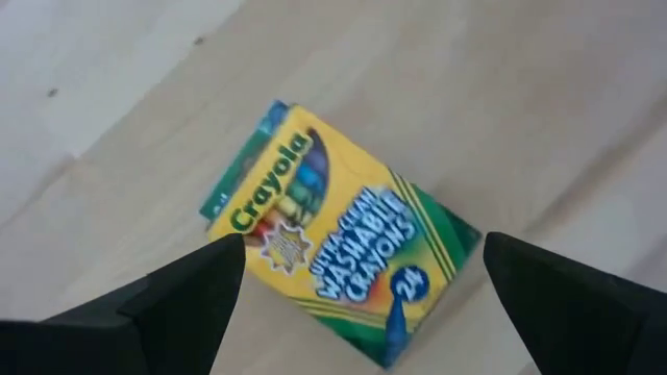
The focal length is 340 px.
how far left or right do the fingers have to go to be in line with the yellow-green crayon box at (344, 250)
Give it in mm. Roughly is fine.
Left: 7 mm.

What's the along-axis gap between the gripper tips and the yellow-green crayon box at (344, 250)? Give it in mm. Roughly is fine.
Roughly 31 mm.

I'd like to know the vertical offset, gripper frame, from my fingers' line to the yellow-green crayon box at (344, 250). Give it in mm. Roughly is fine.
Down: 19 mm.

